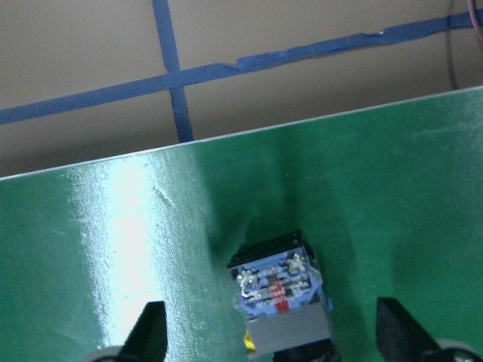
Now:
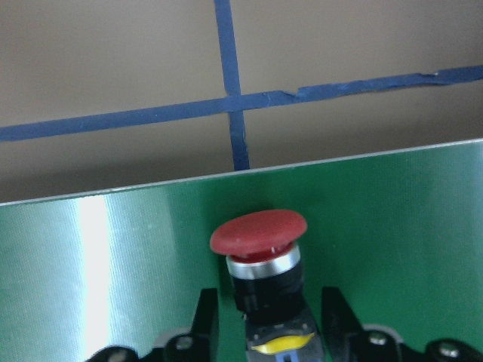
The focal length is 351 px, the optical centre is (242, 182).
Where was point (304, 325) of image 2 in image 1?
moved
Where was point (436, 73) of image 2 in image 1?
[382, 32]
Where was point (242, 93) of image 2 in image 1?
[182, 68]
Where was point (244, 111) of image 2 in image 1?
[185, 87]
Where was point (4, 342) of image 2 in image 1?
out of view
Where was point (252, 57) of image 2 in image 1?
[188, 31]
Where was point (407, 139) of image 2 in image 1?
[352, 105]
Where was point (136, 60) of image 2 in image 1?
[79, 44]
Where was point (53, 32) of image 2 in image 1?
[3, 23]
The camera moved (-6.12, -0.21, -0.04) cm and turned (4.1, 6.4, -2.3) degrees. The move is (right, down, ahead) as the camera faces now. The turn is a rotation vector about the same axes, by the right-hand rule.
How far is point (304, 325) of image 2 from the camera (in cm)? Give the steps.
Match in image 1: it moved, so can't triangulate
Estimated depth ≈ 13.9 cm
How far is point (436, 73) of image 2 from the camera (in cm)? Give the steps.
Match in image 1: (382, 32)
Lens distortion: small
With the camera's turn undone = (382, 32) rotated by (-4.1, -6.4, 2.3) degrees = (340, 70)
Disparity in x = 340 − 436 = -96 px
Pixels from centre = 340 − 242 = 98 px
Depth = (focal length × move right − pixels from centre × move ahead) ÷ disparity = (351 × (-6.12) − 98 × (-0.04)) ÷ (-96) = (-2148.12 − (-3.92)) ÷ (-96) = -2144.2 ÷ (-96) = 22.3 cm
